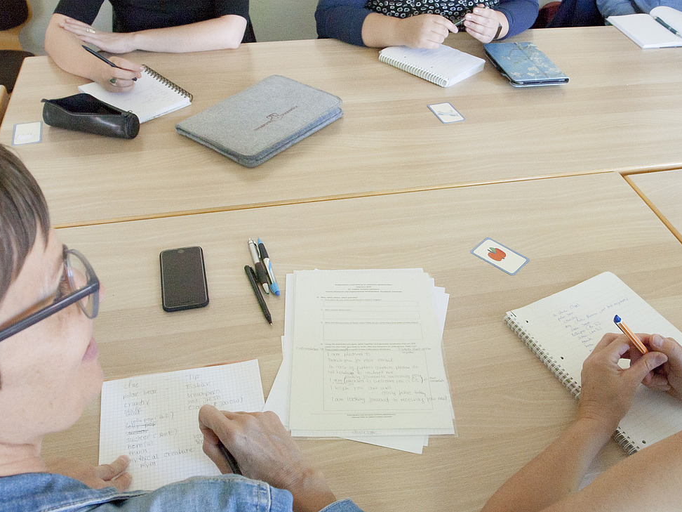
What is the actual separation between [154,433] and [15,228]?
15.1 inches

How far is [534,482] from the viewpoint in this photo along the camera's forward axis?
28.9 inches

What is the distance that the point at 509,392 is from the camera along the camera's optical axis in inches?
33.9

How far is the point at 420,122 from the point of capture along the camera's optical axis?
4.72ft

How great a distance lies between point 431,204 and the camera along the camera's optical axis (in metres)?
1.19

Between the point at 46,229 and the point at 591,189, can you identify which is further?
the point at 591,189

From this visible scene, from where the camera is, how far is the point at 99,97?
149cm

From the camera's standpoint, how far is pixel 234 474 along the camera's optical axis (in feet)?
2.21

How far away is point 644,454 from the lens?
2.03 feet

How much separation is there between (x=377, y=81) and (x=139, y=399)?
3.64 feet

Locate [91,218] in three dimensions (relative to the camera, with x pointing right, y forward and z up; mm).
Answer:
(-494, 1135, 75)

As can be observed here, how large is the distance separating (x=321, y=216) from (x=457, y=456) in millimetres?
548

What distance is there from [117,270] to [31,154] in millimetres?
465

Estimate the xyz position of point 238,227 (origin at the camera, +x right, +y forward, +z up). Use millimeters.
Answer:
(-200, 1122, 55)

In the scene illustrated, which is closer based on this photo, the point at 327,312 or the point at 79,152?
the point at 327,312

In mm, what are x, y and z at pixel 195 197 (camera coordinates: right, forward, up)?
(-304, 1194, 123)

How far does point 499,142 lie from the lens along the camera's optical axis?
4.53ft

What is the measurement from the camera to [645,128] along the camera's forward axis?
56.4 inches

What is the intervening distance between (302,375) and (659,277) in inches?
26.6

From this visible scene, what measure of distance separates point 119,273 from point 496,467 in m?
0.70

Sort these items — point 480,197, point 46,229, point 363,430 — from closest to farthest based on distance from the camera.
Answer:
1. point 46,229
2. point 363,430
3. point 480,197

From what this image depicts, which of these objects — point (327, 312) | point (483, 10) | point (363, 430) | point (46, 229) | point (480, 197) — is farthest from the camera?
point (483, 10)
